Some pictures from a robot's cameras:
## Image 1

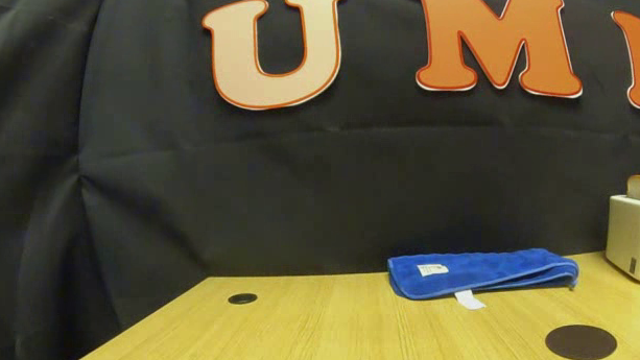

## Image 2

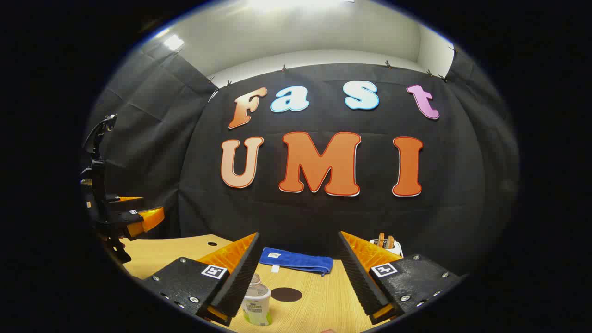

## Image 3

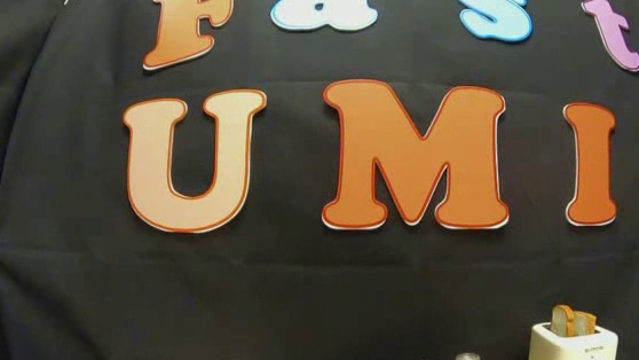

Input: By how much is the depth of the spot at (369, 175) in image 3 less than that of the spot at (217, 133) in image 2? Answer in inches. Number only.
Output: 5.2
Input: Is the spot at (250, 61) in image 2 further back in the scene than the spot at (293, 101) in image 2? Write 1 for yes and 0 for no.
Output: 1
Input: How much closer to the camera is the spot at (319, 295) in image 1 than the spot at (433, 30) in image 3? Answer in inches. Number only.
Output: 5.4
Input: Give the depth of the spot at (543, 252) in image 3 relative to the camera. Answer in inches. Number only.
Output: 23.7
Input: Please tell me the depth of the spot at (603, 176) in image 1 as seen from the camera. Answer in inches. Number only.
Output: 20.2
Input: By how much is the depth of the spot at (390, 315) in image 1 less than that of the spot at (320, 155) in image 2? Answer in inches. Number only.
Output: 5.9
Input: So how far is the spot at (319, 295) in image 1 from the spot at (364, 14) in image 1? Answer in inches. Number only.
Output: 25.3
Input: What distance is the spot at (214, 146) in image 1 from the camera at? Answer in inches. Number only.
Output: 26.9
